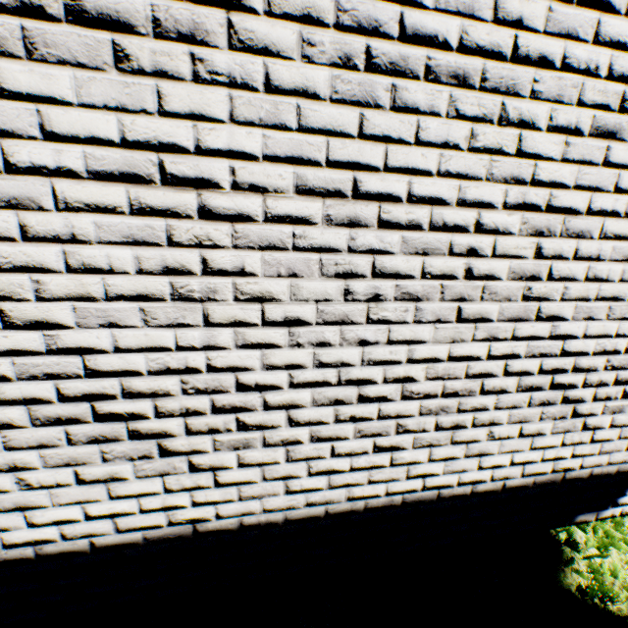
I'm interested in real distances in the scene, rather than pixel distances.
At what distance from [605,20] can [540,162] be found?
0.59 m

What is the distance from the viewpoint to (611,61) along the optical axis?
1416mm

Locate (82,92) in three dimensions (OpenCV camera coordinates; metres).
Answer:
(-0.80, -0.76, 1.08)

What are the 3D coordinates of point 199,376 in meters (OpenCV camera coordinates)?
(-0.54, 0.30, 1.49)

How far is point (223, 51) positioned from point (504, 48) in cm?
115

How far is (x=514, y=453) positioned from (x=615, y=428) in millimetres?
831

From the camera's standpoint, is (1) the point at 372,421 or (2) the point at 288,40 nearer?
(2) the point at 288,40

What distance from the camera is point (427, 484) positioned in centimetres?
204

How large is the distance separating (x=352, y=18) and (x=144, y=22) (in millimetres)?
733

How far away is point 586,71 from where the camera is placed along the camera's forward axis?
1.41 metres

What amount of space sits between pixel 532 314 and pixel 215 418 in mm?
1818

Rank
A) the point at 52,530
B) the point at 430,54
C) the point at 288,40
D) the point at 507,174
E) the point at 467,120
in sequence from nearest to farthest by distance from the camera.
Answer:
the point at 288,40 → the point at 430,54 → the point at 467,120 → the point at 507,174 → the point at 52,530

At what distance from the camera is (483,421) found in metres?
1.96

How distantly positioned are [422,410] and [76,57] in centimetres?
216

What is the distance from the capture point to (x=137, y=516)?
65.6 inches

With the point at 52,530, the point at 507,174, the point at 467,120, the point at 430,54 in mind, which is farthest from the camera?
the point at 52,530

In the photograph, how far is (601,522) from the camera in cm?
264

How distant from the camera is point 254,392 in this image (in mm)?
1575

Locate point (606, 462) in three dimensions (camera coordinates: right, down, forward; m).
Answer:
(2.20, 1.12, 2.36)

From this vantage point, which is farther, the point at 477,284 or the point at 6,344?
the point at 477,284

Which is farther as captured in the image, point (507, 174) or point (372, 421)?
point (372, 421)

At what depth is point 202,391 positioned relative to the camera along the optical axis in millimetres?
1517

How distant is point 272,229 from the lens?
135 centimetres
